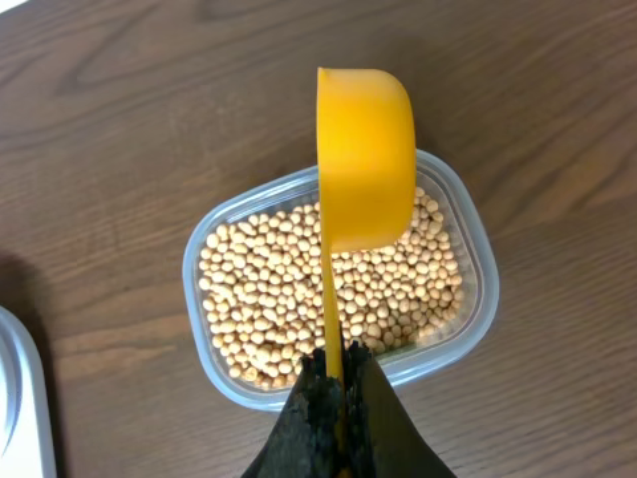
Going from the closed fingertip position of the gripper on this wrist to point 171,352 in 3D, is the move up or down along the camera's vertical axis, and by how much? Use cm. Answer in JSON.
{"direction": "down", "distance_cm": 4.7}

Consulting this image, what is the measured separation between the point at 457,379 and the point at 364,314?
0.271 ft

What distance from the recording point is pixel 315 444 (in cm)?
6.6

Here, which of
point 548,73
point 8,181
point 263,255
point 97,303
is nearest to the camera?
point 263,255

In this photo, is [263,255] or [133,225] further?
[133,225]

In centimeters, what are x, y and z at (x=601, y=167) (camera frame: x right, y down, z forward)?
(18.8, -4.7, 27.9)

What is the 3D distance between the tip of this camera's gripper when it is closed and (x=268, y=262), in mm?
153

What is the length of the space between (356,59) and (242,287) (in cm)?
20.2

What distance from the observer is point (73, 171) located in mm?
358

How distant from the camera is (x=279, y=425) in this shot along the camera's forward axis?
72 millimetres

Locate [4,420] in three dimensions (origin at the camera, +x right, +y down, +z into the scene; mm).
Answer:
(-208, 120, 288)

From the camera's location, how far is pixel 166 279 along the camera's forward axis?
0.323 metres

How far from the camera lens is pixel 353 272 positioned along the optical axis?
0.249m

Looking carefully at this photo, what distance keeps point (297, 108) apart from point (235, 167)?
66 millimetres

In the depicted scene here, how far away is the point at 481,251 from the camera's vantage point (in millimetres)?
212

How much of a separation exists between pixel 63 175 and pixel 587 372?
1.350 ft

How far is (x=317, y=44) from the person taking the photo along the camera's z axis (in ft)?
1.112

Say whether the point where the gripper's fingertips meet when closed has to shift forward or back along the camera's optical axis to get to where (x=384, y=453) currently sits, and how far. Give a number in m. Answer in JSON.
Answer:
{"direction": "back", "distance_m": 0.035}

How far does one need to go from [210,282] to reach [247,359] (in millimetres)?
47

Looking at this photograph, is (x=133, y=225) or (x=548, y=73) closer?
(x=548, y=73)

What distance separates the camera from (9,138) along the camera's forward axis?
1.240ft

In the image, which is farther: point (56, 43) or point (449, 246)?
point (56, 43)

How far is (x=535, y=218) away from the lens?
28.0 centimetres

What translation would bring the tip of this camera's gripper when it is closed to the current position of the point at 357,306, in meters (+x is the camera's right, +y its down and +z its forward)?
(0.020, 0.003, 0.147)

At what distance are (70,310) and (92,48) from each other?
0.228 m

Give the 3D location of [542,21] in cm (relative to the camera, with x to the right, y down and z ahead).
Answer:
(16.3, -15.8, 30.7)

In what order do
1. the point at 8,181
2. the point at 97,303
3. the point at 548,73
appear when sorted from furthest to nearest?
the point at 8,181, the point at 97,303, the point at 548,73
